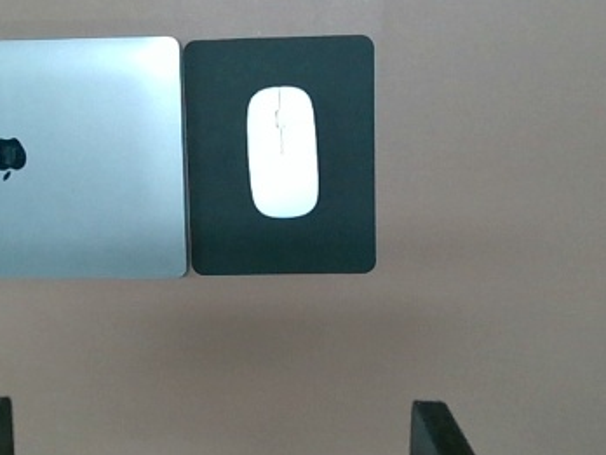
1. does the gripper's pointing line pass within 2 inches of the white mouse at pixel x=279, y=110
no
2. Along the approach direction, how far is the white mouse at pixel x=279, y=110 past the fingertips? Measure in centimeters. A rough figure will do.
42 centimeters
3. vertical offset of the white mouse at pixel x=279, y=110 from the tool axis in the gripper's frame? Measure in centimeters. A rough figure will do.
7 centimeters up
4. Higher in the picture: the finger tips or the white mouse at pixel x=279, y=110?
the white mouse at pixel x=279, y=110
